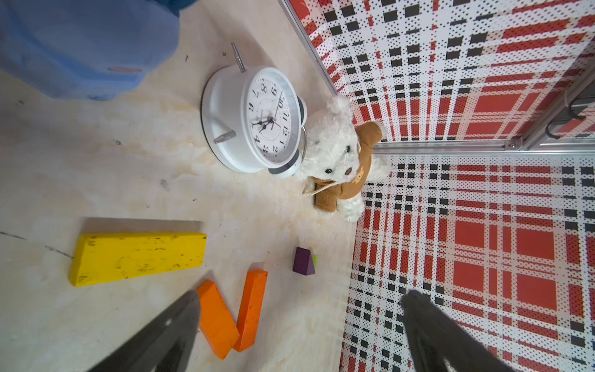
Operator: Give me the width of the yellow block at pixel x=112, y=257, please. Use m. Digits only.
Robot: 0.031
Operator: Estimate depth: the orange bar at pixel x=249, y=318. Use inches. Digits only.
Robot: 10.8
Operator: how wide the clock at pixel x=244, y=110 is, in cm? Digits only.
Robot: 11.7
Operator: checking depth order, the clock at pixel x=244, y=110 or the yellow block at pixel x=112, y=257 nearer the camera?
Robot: yellow block
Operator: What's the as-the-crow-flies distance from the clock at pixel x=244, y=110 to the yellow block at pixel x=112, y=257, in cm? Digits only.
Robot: 14.4
